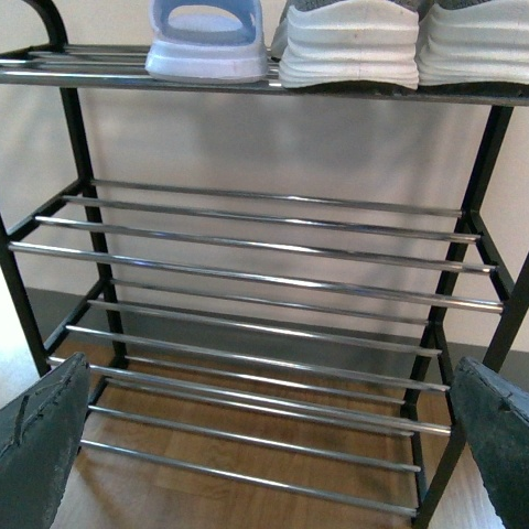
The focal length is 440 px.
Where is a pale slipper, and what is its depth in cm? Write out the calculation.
Pixel: (205, 38)
Opposite edges: (152, 41), (263, 41)
Span in the image = 263 - 152 = 111 px
Actual span: about 8.2 cm
Distance = focal length * actual span / span in the image = 440 * 8.2 / 111 = 32.5 cm
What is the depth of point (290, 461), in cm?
64.0
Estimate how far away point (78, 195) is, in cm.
59.8
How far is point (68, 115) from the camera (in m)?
0.551
